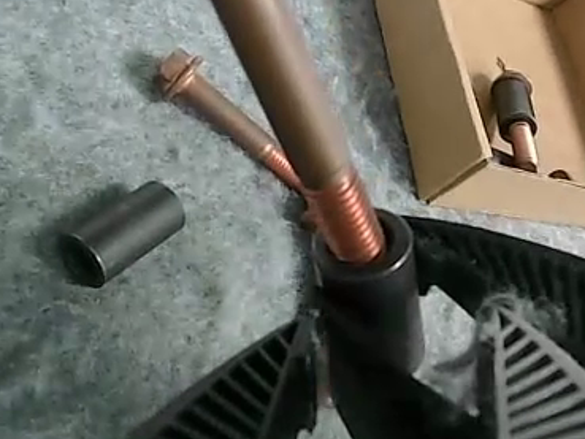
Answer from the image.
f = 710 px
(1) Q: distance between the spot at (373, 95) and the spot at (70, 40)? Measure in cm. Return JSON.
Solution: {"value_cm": 12.2}
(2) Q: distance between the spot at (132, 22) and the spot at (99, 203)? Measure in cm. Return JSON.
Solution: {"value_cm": 7.3}
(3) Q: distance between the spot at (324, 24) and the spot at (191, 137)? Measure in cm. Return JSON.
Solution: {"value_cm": 9.5}
